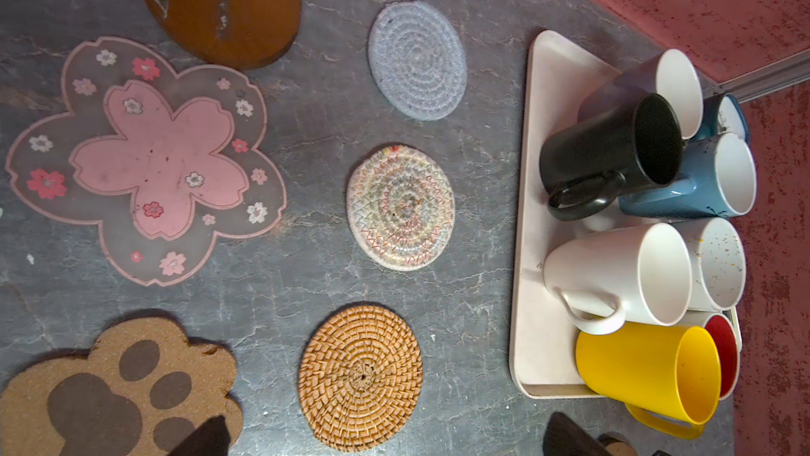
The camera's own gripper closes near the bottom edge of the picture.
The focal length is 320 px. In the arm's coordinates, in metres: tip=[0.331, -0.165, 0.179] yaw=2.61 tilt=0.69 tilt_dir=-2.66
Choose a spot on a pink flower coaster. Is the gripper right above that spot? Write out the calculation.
Pink flower coaster: at (149, 161)
Where the gripper would land: (294, 342)
Gap right in the image ≈ -0.099 m
Gap up in the image ≈ 0.119 m
Image right, in the arm's axes = (cos(yaw), sin(yaw)) = (cos(2.61), sin(2.61)) = (-0.862, 0.507)
Image up, in the arm's axes = (-sin(yaw), cos(yaw)) = (-0.507, -0.862)
Move = gap right × image right + gap up × image up = -0.099 × (-0.862, 0.507) + 0.119 × (-0.507, -0.862) = (0.025, -0.153) m
New position = tip + move = (0.331, -0.165) + (0.025, -0.153) = (0.356, -0.318) m
Length of the move = √(0.025² + (-0.153)²) = 0.155 m
Lined up (within 0.02 m)? 0.155 ≥ 0.02, so no
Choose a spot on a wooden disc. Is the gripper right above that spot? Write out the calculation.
Wooden disc: at (225, 9)
Where the gripper would land: (294, 342)
Gap right in the image ≈ -0.058 m
Gap up in the image ≈ 0.227 m
Image right, in the arm's axes = (cos(yaw), sin(yaw)) = (cos(2.61), sin(2.61)) = (-0.862, 0.507)
Image up, in the arm's axes = (-sin(yaw), cos(yaw)) = (-0.507, -0.862)
Move = gap right × image right + gap up × image up = -0.058 × (-0.862, 0.507) + 0.227 × (-0.507, -0.862) = (-0.065, -0.225) m
New position = tip + move = (0.331, -0.165) + (-0.065, -0.225) = (0.266, -0.390) m
Length of the move = √((-0.065)² + (-0.225)²) = 0.234 m
Lined up (within 0.02 m)? 0.234 ≥ 0.02, so no
